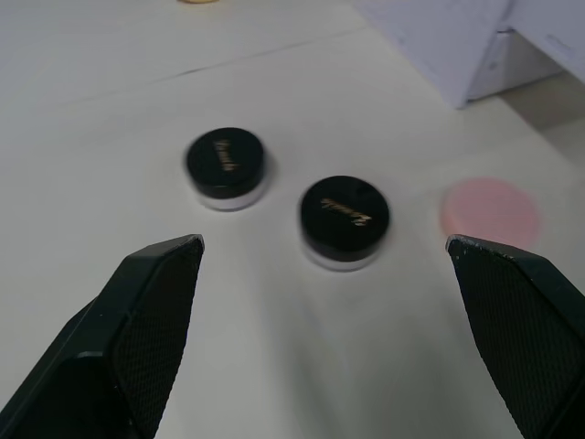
Operator: Is it the case that the spot at (370, 388) lies farther from the camera than the spot at (396, 282)? Answer yes or no.
Robot: No
Operator: Give the depth of the spot at (534, 139) relative to the camera. (Unit: millimeters)
Robot: 250 mm
Operator: Distance of the spot at (536, 367) relative to the spot at (534, 139)? (Unit: millimeters)
Robot: 238 mm
